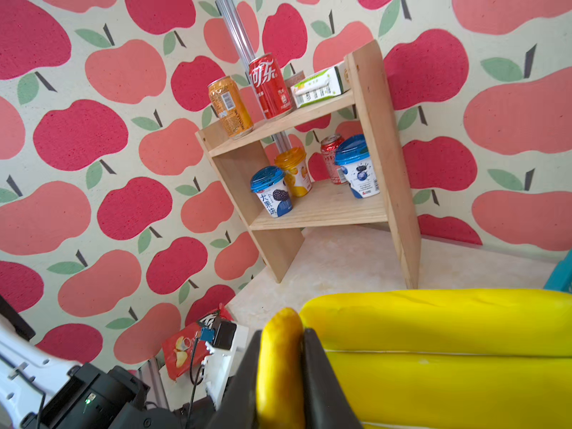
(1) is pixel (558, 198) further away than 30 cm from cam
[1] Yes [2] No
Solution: [1] Yes
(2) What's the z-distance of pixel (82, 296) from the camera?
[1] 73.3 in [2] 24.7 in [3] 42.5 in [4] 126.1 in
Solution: [2] 24.7 in
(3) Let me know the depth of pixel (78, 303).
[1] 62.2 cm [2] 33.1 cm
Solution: [1] 62.2 cm
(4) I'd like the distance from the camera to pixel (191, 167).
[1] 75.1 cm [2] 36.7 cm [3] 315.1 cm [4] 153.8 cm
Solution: [1] 75.1 cm
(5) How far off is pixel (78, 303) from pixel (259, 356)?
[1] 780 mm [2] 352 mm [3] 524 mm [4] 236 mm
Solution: [1] 780 mm
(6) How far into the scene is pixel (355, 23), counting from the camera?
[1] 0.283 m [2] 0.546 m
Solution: [2] 0.546 m
